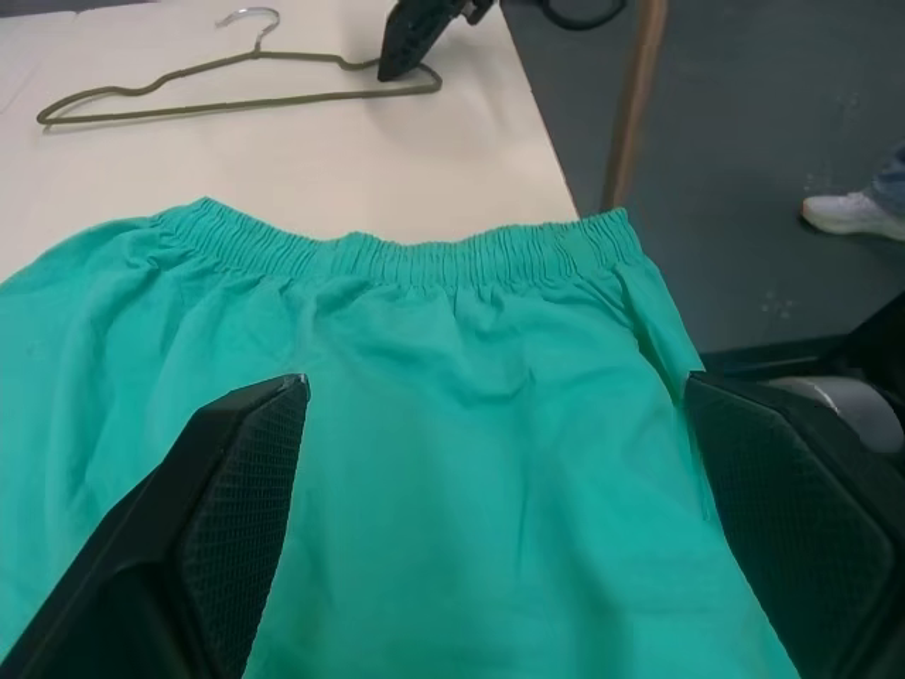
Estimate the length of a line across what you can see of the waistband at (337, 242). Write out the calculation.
Physical size ≈ 21.6 cm
Edge pixels: (174, 238), (641, 251)
Apparent size = sqrt((641 - 174)^2 + (251 - 238)^2) = 467 px
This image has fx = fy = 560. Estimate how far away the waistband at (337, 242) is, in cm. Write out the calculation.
Depth = focal length * physical size / apparent size = 560 * 21.6 / 467 = 25.9 cm
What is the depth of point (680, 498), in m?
0.180
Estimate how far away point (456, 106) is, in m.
0.367
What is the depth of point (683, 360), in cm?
21.6
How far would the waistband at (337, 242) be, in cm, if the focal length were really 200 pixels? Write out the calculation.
Depth = focal length * physical size / apparent size = 200 * 21.6 / 467 = 9.3 cm
